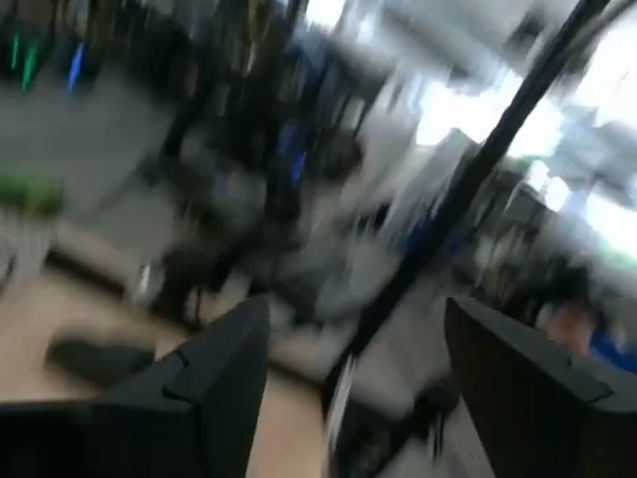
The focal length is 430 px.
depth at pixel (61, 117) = 3.9m
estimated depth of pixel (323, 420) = 0.8m
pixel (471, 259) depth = 4.0m
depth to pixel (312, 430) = 0.8m
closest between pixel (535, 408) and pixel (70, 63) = pixel (535, 408)
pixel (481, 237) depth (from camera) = 4.0m
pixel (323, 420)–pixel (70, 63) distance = 4.3m
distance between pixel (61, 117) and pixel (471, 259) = 4.0m
